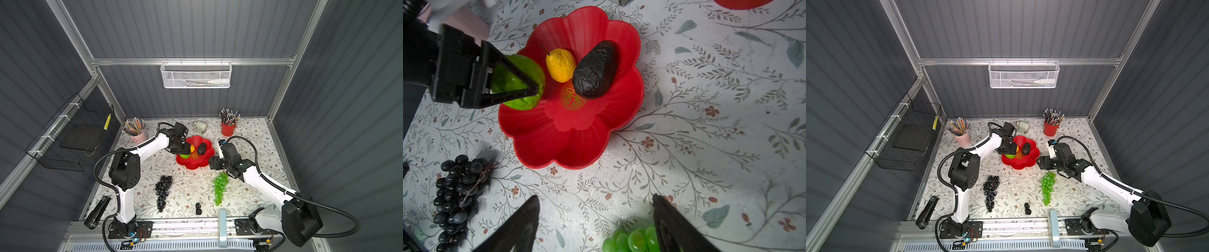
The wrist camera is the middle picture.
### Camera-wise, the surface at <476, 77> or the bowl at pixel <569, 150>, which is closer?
the surface at <476, 77>

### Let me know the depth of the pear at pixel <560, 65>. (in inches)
9.3 inches

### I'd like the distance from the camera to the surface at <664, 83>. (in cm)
21.7 centimeters

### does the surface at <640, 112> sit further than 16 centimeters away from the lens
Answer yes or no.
yes

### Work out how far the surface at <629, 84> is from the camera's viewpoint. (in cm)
19.8 centimeters

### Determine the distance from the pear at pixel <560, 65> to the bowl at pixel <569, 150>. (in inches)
5.2 inches

